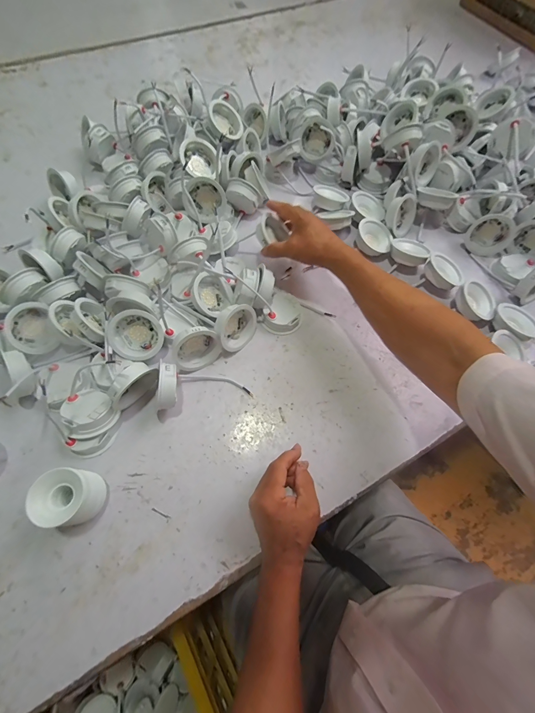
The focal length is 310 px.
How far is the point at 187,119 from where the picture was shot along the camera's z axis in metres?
0.59

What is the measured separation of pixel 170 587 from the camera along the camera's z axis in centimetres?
35.1

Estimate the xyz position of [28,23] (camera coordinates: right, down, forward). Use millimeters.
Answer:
(-795, -1110, 1018)

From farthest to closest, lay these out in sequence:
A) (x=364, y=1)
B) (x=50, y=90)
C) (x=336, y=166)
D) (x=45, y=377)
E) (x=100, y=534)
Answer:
(x=364, y=1) > (x=50, y=90) > (x=336, y=166) > (x=45, y=377) > (x=100, y=534)

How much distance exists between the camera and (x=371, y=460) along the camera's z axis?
0.42m

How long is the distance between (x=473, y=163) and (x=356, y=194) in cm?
23.7

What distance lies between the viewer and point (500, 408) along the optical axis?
10.09 inches

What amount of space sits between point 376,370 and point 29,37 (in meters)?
1.54

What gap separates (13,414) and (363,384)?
1.627ft

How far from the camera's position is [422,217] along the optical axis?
1.932ft

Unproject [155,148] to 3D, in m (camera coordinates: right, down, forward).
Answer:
(-0.205, -0.381, 0.561)

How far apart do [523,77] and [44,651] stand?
56.58 inches

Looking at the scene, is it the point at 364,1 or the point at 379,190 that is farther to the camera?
the point at 364,1

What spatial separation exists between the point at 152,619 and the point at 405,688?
0.847 feet

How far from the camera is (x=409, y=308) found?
354 mm

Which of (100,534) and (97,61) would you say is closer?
(100,534)

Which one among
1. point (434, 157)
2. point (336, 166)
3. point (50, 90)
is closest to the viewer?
point (434, 157)

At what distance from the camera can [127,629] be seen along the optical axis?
33.8 cm

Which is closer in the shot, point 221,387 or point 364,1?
point 221,387

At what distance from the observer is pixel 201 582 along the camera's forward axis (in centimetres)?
35.7

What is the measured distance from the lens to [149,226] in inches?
19.54

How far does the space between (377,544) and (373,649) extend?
18.3 cm

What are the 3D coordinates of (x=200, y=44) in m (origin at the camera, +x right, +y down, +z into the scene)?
(-0.182, -0.847, 0.828)
